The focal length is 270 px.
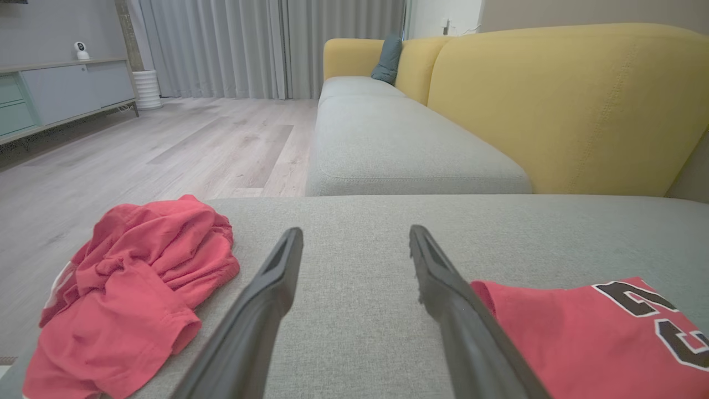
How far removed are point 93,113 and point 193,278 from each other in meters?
2.629

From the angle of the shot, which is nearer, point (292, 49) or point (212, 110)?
point (212, 110)

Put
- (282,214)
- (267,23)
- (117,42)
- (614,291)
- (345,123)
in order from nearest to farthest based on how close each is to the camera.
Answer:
(614,291) → (282,214) → (345,123) → (117,42) → (267,23)

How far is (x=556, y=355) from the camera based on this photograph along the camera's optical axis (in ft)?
0.600

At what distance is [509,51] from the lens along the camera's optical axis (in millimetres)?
842

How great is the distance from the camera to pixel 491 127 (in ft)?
2.996

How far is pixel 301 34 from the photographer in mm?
3216

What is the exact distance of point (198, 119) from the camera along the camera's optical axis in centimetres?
243.6

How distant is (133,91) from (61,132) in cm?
68.0

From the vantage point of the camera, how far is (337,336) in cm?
22.6

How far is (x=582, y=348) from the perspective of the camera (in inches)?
7.38

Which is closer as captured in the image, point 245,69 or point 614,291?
point 614,291

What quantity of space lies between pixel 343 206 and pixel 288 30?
3.592m

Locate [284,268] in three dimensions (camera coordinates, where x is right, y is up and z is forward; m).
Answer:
(-0.021, -0.017, 0.082)

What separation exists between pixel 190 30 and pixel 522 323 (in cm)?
417.4

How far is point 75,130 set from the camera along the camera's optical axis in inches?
80.38

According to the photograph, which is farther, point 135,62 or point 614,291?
point 135,62

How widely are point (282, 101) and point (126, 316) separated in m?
3.511

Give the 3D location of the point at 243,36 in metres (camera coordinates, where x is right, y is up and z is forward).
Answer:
(-1.316, 2.092, 3.151)

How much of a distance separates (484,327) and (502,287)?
155 mm

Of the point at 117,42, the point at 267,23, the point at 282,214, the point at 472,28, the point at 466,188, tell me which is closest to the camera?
the point at 282,214

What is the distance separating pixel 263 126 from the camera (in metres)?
2.313

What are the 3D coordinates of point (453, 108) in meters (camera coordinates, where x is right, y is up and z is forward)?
(0.447, 0.468, 1.211)
